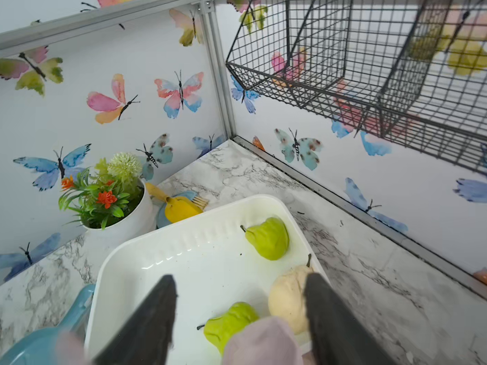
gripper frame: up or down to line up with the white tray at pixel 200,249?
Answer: Shift down.
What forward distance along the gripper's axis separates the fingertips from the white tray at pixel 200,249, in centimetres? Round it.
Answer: 28 cm.
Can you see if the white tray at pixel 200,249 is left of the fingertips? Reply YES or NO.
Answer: YES
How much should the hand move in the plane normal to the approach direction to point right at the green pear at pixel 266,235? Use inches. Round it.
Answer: Move 2 in to the right and 8 in down.
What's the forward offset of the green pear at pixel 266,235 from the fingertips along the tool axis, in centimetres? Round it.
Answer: Close to 25 cm.
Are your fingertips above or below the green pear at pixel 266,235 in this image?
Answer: The fingertips appear below the green pear at pixel 266,235 in the image.
